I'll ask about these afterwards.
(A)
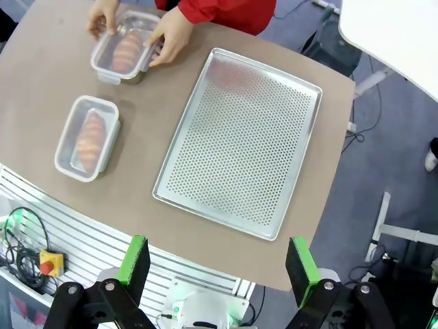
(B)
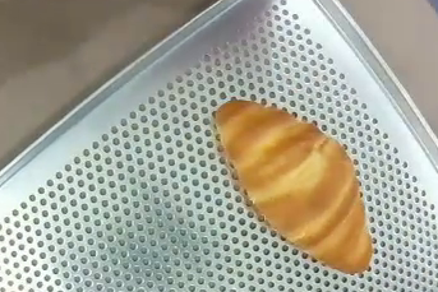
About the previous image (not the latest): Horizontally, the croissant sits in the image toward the left.
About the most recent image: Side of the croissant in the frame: right.
